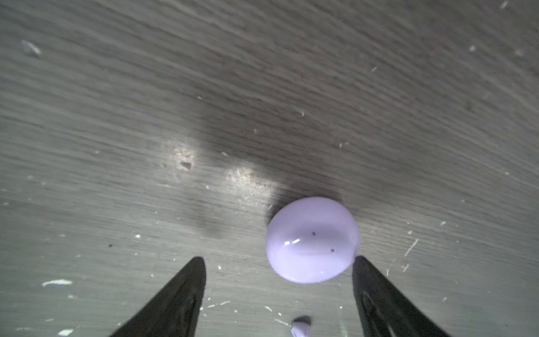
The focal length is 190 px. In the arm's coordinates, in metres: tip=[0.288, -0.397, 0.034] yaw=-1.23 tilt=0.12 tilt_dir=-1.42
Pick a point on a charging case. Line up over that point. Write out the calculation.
Charging case: pixel (312, 239)
Spot straight below the gripper: (274, 267)
Offset right in the picture ≈ 0.018 m
Offset up in the picture ≈ 0.020 m
Picture right, in the arm's axes = (cos(yaw), sin(yaw)) = (cos(-1.23), sin(-1.23)) = (0.334, -0.942)
Picture up, in the arm's axes = (-sin(yaw), cos(yaw)) = (0.942, 0.334)
Move = offset right × picture right + offset up × picture up = 0.018 × (0.334, -0.942) + 0.020 × (0.942, 0.334) = (0.025, -0.010) m
Target = tip + move = (0.288, -0.397) + (0.025, -0.010) = (0.313, -0.407) m
Distance to move = √(0.025² + (-0.010)²) = 0.027 m
Lined up already (within 0.02 m)? 0.027 ≥ 0.02, so no
